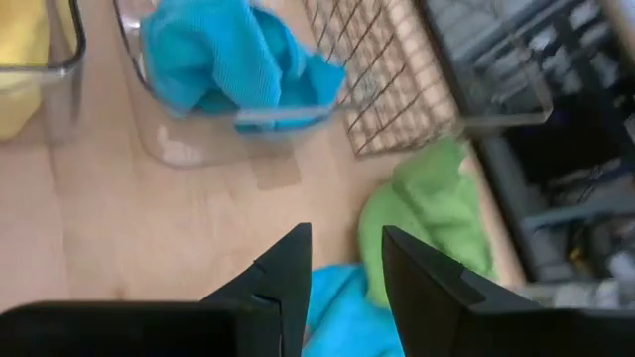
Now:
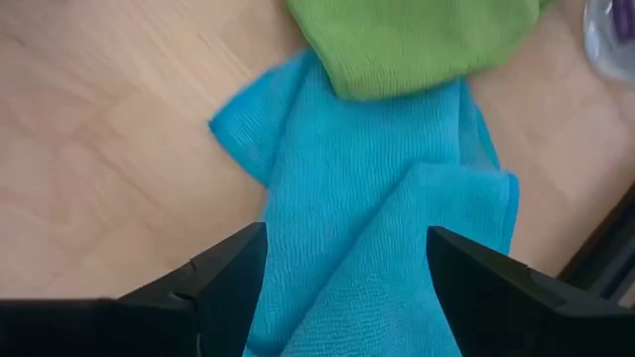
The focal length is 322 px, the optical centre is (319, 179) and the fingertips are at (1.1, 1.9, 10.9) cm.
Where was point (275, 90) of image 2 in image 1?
[333, 278]
